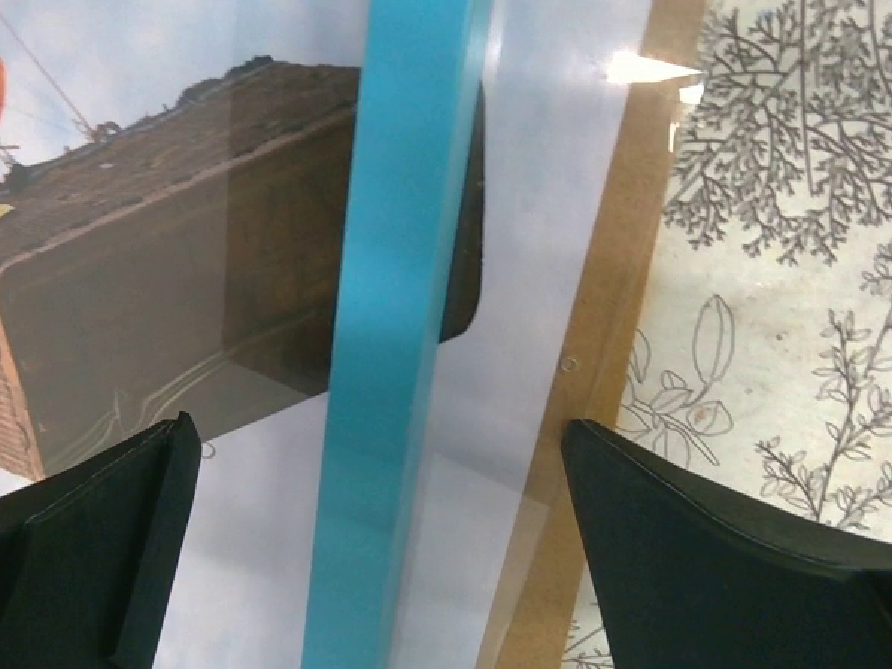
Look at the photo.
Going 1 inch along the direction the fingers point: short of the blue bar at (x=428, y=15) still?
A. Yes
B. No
A

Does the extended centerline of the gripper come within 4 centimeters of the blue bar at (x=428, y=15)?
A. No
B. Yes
A

